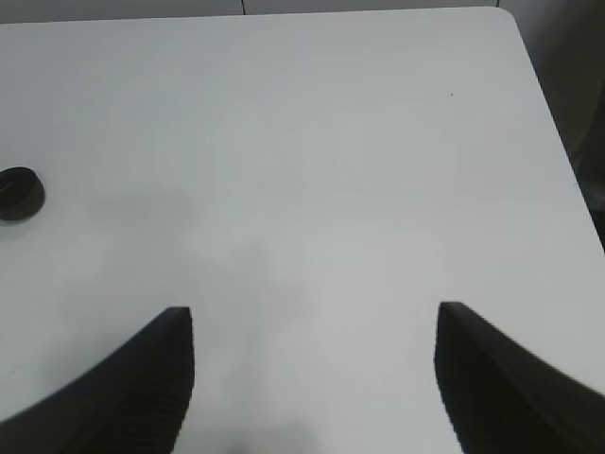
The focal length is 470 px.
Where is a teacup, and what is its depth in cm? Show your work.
Position in the image: (19, 194)
Opposite edges: (22, 167), (22, 220)
Size in the image = 220 - 167 = 53 px
Actual size ≈ 5.0 cm
Distance from the camera = focal length * actual size / size in the image = 470 * 5.0 / 53 = 44.3 cm
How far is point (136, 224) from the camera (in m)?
0.441
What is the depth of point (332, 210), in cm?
45.1
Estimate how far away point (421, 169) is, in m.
0.480
